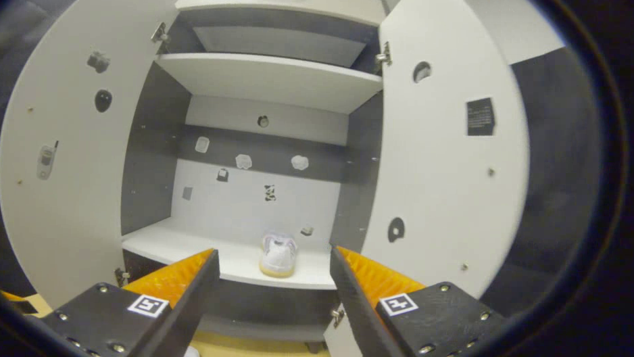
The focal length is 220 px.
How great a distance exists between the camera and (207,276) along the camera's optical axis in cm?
10.7

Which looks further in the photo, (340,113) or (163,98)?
(340,113)

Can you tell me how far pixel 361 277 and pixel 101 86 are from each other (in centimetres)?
39.7

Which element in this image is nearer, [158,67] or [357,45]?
[158,67]

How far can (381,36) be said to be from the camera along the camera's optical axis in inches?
14.07

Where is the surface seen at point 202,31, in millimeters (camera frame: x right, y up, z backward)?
(-285, 449, -388)

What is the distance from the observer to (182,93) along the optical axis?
47.3 cm

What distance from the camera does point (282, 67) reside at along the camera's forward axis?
0.37m

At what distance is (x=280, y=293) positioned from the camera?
1.869ft

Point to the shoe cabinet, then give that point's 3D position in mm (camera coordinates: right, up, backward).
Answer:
(274,82), at (-93, 253, -452)

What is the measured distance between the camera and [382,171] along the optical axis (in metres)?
0.35

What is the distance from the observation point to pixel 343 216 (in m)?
0.55

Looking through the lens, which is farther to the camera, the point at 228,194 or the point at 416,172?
the point at 228,194

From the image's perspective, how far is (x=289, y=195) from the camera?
0.62 m

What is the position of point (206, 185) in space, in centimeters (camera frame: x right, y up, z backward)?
(-32.0, -2.8, -57.1)

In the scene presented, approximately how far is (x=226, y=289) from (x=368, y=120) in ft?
2.10

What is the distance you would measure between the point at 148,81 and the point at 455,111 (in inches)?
20.38

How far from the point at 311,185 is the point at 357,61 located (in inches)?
16.91
